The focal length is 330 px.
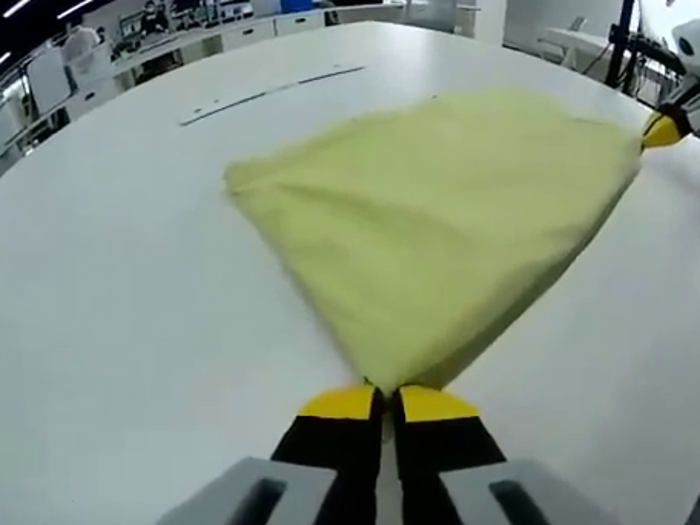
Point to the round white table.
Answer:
[108,333]

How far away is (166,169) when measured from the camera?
0.291m

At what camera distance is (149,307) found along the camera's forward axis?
6.99 inches

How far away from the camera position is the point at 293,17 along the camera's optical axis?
1.813 metres

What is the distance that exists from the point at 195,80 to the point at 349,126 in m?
0.482

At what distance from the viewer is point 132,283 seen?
194 mm

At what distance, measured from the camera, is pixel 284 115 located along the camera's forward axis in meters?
0.336

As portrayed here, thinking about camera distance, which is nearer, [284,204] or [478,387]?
[478,387]

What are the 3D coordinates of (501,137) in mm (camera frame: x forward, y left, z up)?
(255, -135, 113)

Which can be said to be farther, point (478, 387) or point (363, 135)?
point (363, 135)

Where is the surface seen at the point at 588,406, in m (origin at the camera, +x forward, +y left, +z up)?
(0.107, -0.105, -0.067)

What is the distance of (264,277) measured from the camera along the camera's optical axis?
0.182 m

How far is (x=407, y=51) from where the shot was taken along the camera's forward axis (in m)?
0.523

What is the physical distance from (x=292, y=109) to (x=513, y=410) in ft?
1.186

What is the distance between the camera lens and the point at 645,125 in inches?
11.80

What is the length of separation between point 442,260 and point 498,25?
4.629 m

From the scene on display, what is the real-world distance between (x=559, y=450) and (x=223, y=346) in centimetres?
16.5

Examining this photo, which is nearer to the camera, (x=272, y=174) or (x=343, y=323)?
(x=343, y=323)

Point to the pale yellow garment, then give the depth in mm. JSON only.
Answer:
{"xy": [436, 211], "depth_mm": 186}
